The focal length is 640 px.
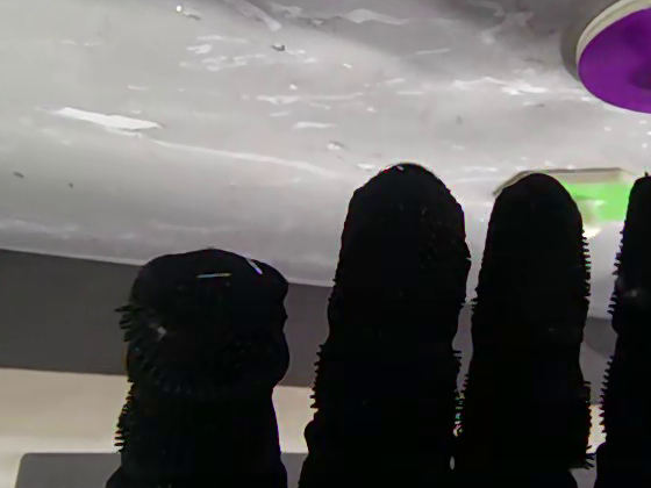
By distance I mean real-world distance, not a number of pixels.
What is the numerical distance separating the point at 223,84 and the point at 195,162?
0.06 metres

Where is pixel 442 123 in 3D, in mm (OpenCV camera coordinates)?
(26, -27, 139)

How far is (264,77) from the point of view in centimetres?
12.8

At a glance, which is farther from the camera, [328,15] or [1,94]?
[1,94]

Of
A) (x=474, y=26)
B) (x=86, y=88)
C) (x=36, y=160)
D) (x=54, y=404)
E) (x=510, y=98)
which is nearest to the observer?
(x=474, y=26)

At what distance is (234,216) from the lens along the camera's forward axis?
0.25 meters

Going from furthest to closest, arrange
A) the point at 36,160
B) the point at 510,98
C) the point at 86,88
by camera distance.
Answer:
1. the point at 36,160
2. the point at 86,88
3. the point at 510,98

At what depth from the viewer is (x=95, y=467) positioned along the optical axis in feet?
1.19

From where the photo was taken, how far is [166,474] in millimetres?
97

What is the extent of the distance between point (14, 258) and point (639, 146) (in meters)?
0.31

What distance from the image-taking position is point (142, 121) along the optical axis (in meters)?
0.16

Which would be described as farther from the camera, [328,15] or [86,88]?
[86,88]

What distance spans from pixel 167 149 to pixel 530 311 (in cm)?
11.7

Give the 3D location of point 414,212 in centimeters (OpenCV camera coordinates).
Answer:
(1.2, -0.4, 8.6)

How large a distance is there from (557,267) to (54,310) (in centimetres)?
31.8

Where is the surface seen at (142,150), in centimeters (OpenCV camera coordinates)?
(-4.5, -2.5, 18.2)

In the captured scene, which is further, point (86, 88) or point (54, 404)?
point (54, 404)

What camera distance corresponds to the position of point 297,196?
0.21 m

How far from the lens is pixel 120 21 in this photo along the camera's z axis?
0.11 m

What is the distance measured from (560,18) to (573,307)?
0.04m

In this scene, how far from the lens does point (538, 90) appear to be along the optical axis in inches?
4.60

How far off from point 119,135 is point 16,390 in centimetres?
22.6

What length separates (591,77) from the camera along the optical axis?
0.337 ft
